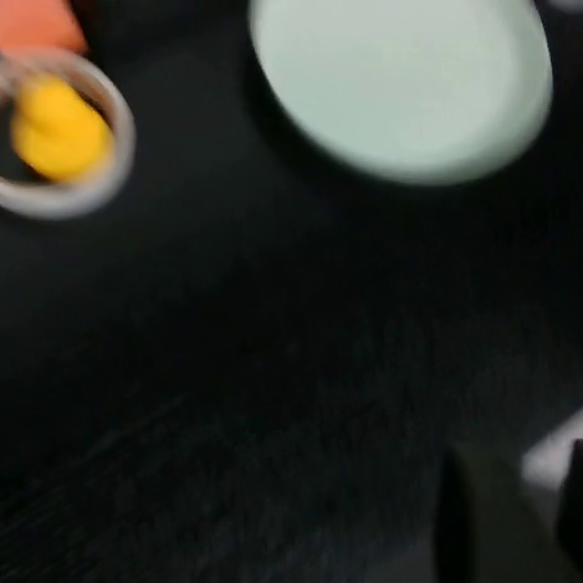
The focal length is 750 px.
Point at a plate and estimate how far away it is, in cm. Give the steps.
Location: (404, 81)
Edge pixels: (272, 93), (552, 93)
Apparent size = 552 - 272 = 280 px
True size ≈ 18.6 cm
Depth = focal length · true size / apparent size = 750 · 18.6 / 280 = 49.8 cm
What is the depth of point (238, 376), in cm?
40.1
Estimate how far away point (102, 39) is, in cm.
45.7
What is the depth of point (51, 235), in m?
0.412
